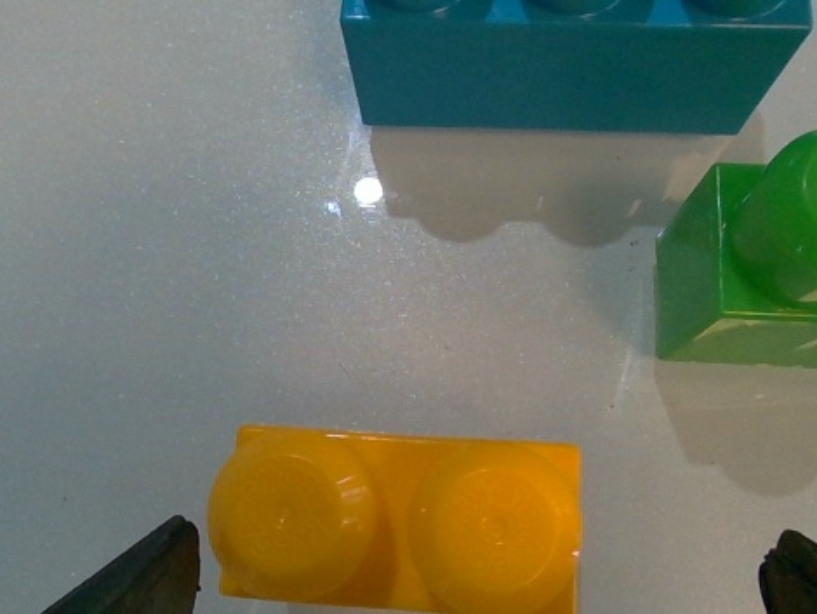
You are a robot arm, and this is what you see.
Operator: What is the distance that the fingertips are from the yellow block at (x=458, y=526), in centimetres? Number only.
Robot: 0.5
